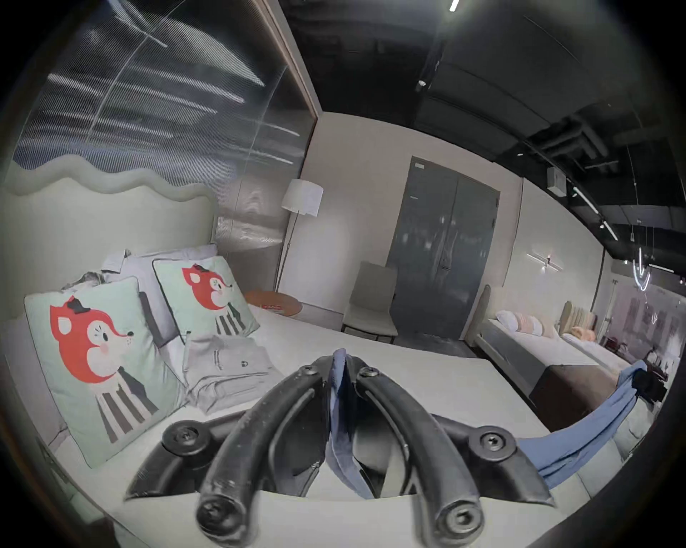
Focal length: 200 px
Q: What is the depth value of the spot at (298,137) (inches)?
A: 80.2 inches
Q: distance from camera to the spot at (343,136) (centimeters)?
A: 233.5 centimeters
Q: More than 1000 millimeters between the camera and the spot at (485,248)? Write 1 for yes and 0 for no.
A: 1
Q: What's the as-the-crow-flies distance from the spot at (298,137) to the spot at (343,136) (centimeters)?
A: 64.8 centimeters
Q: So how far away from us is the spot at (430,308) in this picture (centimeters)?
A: 263.2 centimeters
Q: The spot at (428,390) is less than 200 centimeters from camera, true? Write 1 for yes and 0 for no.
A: 1
